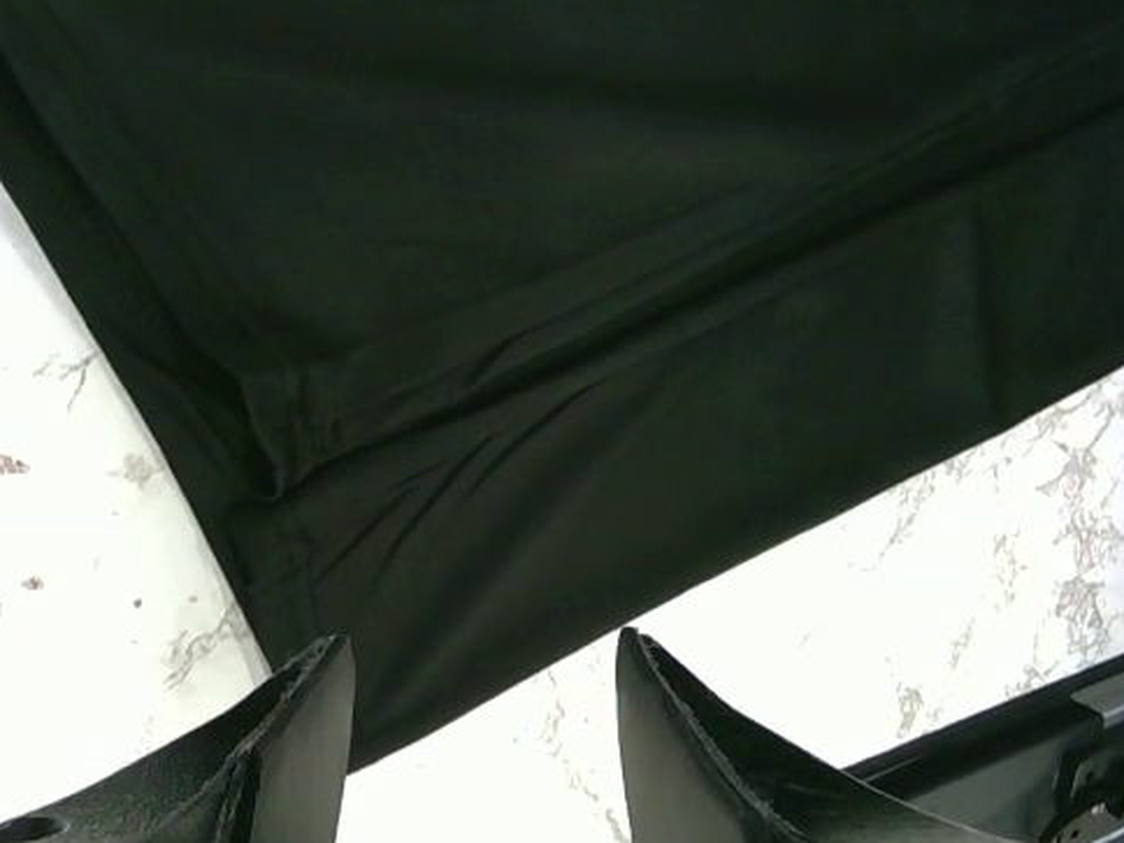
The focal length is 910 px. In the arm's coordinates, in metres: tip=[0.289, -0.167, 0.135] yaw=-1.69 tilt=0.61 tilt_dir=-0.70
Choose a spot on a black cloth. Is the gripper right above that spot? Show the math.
Black cloth: at (509, 300)
Spot straight below the gripper: (329, 457)
Gap right in the image ≈ 0.054 m
Gap up in the image ≈ 0.040 m
Image right, in the arm's axes = (cos(yaw), sin(yaw)) = (cos(-1.69), sin(-1.69)) = (-0.119, -0.993)
Image up, in the arm's axes = (-sin(yaw), cos(yaw)) = (0.993, -0.119)
Move = gap right × image right + gap up × image up = 0.054 × (-0.119, -0.993) + 0.040 × (0.993, -0.119) = (0.033, -0.058) m
Goal = tip + move = (0.289, -0.167) + (0.033, -0.058) = (0.322, -0.225) m
Distance to move = √(0.033² + (-0.058)²) = 0.067 m
Lined up (within 0.02 m)? 0.067 ≥ 0.02, so no
